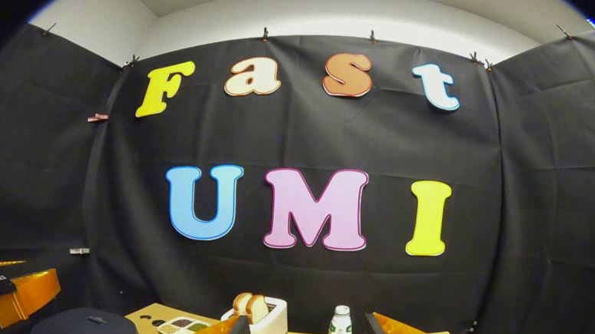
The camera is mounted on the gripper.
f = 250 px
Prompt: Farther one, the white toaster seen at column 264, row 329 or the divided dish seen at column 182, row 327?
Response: The divided dish lies farther out.

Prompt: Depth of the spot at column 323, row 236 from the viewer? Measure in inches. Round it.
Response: Approximately 31in.

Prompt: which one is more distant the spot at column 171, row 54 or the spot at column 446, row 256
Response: That's the spot at column 171, row 54.

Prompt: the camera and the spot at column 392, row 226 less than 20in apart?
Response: no

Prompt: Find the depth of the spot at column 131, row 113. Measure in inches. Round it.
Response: About 37in.

